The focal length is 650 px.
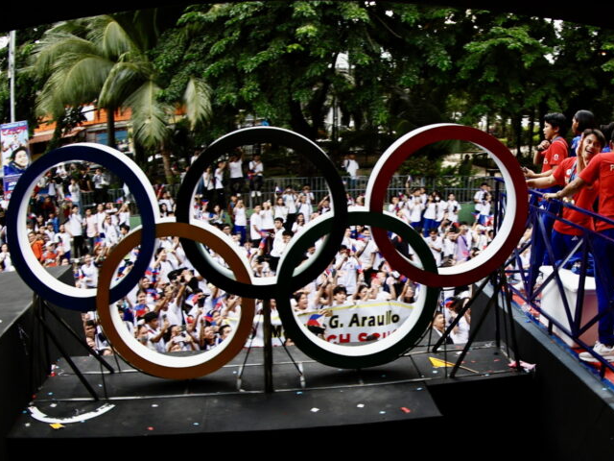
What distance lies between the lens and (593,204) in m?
7.20

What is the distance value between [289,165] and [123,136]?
19.8m

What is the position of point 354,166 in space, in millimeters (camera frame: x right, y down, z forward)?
(1385, -1864, 18872)

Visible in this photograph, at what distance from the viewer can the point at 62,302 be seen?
271 inches

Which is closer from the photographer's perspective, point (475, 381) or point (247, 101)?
point (475, 381)

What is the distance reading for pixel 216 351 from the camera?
695 centimetres

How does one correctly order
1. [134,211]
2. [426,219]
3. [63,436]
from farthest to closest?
1. [134,211]
2. [426,219]
3. [63,436]

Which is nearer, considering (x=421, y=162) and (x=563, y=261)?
(x=563, y=261)

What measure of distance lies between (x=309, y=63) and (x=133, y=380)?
1255cm

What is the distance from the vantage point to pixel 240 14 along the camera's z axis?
17.2 meters

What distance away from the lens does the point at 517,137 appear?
21.6 m

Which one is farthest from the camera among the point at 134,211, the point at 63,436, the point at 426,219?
the point at 134,211

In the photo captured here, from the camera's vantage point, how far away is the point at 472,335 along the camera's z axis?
276 inches

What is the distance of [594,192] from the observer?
6.86 metres

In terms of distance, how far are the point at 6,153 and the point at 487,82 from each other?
42.6ft

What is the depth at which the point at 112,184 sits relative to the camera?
67.4 ft

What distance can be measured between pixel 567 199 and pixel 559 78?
10005 millimetres

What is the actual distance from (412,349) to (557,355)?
1.59 m

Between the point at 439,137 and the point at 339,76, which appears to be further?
the point at 339,76

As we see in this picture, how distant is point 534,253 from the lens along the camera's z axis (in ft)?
24.4

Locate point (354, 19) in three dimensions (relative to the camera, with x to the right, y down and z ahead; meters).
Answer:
(1.24, -5.52, 16.93)

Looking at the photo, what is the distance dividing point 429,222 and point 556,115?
728cm

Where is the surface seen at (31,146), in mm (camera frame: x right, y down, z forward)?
(-15062, -4583, 34954)
